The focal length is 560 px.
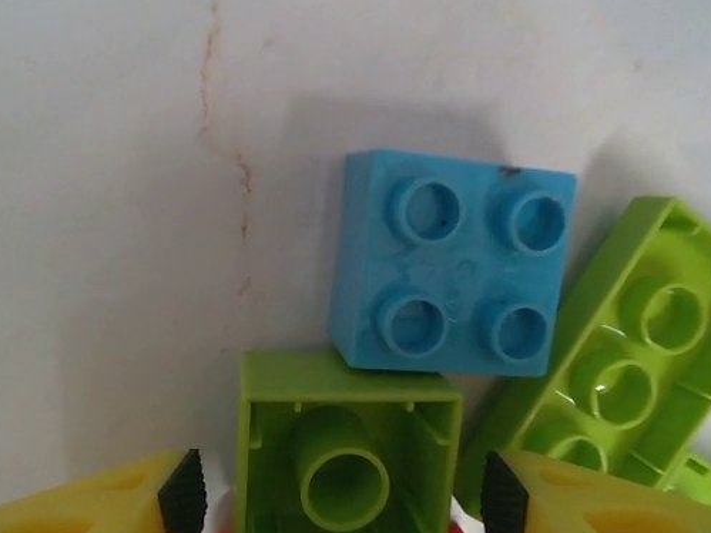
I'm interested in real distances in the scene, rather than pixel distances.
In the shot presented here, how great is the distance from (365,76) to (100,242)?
5.1cm

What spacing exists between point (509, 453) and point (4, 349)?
82 millimetres

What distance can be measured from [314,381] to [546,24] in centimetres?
7.3

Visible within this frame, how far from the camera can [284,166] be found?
0.09 metres

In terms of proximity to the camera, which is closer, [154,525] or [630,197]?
[154,525]

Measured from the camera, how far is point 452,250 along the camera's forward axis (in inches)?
3.22

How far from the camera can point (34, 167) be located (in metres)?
0.09

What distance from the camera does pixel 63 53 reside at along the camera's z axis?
0.08 meters

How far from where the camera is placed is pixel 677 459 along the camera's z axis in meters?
0.10

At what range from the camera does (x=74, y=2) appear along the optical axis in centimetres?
8.3

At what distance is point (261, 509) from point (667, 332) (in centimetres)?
7.9

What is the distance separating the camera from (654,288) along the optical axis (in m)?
0.10

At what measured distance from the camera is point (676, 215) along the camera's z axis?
0.10 meters

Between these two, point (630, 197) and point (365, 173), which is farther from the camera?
point (630, 197)

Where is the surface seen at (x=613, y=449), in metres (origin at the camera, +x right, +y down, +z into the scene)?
(0.049, 0.035, 0.108)

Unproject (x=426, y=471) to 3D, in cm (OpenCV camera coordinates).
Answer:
(1.1, 3.2, 8.7)

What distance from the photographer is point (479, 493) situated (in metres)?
0.10

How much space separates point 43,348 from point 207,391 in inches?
1.09

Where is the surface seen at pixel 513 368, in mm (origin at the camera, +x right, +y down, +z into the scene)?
(24, 16, 87)

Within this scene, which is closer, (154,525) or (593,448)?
(154,525)

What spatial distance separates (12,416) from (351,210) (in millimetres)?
66
